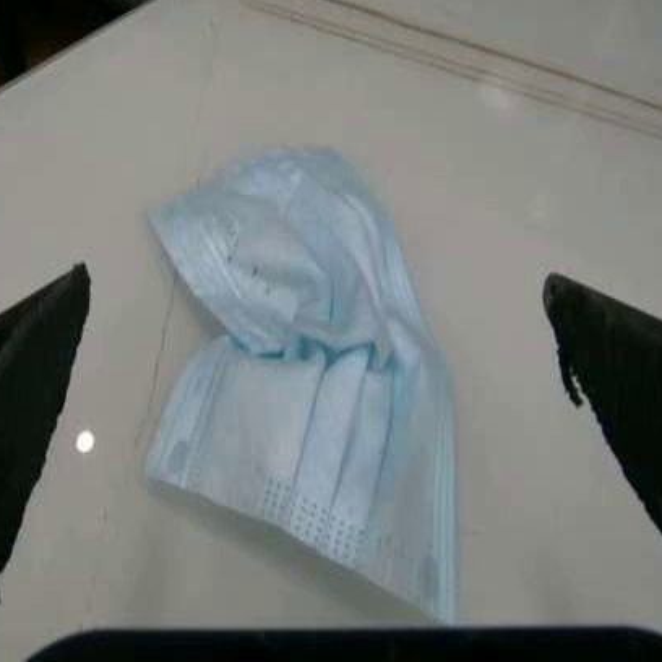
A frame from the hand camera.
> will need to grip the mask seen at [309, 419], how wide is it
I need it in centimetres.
9.3
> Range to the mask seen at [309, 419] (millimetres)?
173
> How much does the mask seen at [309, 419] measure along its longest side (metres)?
0.141
